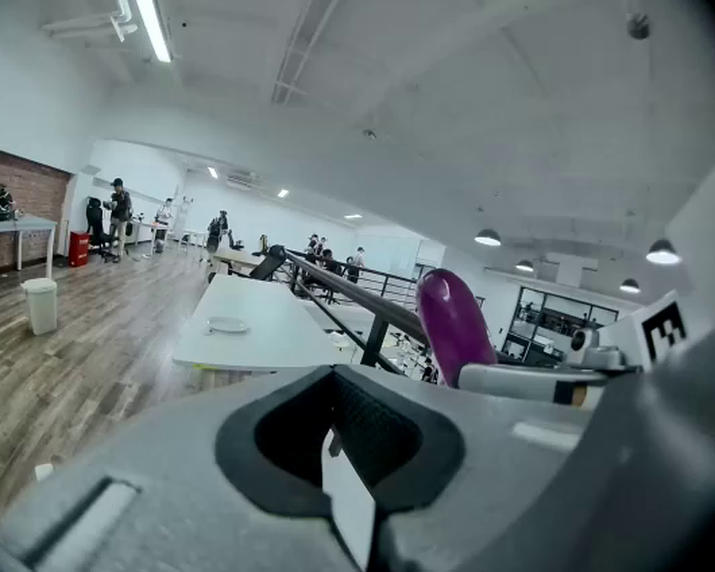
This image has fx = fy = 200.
- distance from camera to the spot at (177,147): 6.5 ft.
- d_depth(the spot at (463,111), the spot at (240,324)): 4.6 ft.
- the spot at (391,184)/the spot at (458,165) farther from lens: The spot at (391,184).
- est. distance the spot at (240,324) to the spot at (391,184): 13.4 ft.
- camera range to the spot at (368,104): 7.8 ft.
- real distance the spot at (294,161) to the spot at (458,165): 9.8 ft.
